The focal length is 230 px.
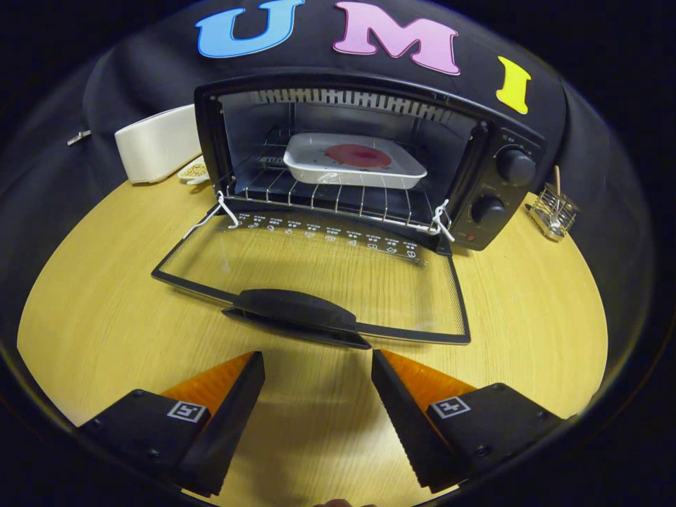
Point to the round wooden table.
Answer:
[95, 296]

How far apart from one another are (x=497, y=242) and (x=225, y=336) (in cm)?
38.6

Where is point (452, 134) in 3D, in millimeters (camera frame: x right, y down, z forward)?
(121, -142, 186)

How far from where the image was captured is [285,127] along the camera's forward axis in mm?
307

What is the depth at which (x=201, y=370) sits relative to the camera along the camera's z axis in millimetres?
147

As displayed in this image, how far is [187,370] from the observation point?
5.66 inches

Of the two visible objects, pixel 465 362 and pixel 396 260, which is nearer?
pixel 465 362

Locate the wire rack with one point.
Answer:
(327, 197)

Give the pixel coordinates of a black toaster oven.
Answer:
(496, 141)

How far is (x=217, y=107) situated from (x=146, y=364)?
0.948 ft

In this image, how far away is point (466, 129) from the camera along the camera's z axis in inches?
5.90

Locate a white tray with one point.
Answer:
[349, 165]

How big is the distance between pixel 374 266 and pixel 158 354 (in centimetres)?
24.3

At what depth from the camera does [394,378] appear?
104 mm

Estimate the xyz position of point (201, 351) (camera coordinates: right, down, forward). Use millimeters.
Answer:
(-118, 98, 159)

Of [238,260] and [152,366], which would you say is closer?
[152,366]

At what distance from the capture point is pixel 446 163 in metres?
0.209

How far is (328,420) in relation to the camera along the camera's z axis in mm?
131

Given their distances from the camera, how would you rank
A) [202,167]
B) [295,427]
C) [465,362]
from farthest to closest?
[202,167] > [465,362] > [295,427]

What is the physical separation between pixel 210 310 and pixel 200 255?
7.7 centimetres

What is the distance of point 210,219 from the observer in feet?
0.865

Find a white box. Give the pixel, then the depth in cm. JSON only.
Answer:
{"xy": [158, 143], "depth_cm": 28.6}

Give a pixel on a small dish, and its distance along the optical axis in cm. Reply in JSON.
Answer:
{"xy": [195, 171], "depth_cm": 34.5}
